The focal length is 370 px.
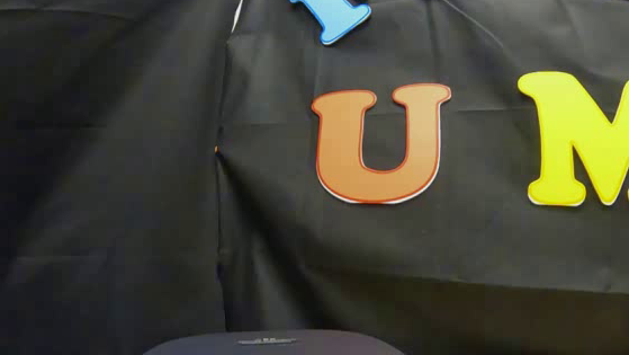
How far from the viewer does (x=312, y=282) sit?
2.431 feet

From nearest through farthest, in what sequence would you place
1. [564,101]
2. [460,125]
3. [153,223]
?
[564,101], [460,125], [153,223]

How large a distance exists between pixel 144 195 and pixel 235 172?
23.9cm

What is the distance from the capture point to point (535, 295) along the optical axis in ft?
1.718

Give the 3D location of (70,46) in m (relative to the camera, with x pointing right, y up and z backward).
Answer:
(-0.604, 0.427, -0.701)

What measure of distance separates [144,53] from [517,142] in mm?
919

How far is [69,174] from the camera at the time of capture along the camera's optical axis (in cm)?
71.2

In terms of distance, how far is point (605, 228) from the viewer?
0.474 m

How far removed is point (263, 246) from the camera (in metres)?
0.838

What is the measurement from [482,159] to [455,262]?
22.8cm

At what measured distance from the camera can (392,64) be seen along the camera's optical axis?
780 mm

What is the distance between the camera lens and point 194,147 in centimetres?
91.2

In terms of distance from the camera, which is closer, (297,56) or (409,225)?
(409,225)

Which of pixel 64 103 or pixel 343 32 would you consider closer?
pixel 64 103

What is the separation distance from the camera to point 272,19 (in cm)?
99.2

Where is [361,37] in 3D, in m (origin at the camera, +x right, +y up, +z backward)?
(0.113, 0.408, -0.838)

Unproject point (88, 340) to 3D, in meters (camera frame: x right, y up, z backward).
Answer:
(-0.567, -0.413, -0.658)

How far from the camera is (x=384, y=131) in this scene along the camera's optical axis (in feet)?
2.469

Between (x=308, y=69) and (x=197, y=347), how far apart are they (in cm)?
80.9

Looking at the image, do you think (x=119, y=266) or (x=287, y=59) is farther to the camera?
(x=287, y=59)

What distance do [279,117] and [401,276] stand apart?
52.4 cm

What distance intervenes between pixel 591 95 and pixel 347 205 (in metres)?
0.570

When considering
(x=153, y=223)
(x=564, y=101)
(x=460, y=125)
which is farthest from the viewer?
(x=153, y=223)
